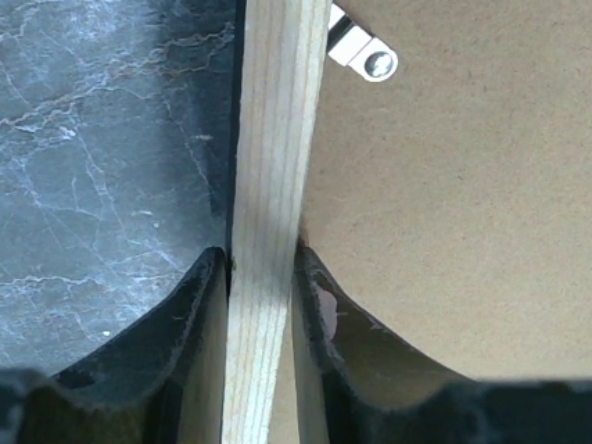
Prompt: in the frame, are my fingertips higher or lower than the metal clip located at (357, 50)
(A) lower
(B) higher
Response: A

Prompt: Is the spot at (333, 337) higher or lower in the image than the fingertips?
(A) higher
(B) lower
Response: B

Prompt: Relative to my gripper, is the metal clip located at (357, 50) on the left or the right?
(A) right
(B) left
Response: A

